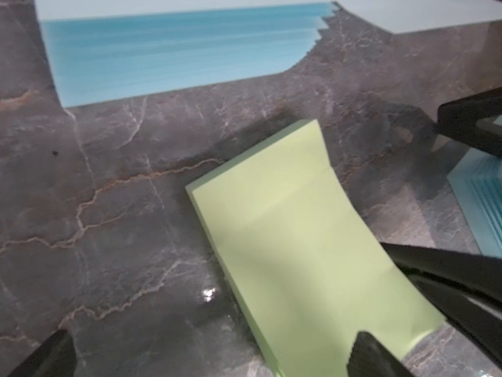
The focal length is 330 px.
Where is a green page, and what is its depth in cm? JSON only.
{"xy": [319, 285], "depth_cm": 10.7}
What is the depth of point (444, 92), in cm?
15.7
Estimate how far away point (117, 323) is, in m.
0.106
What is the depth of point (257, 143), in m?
0.122
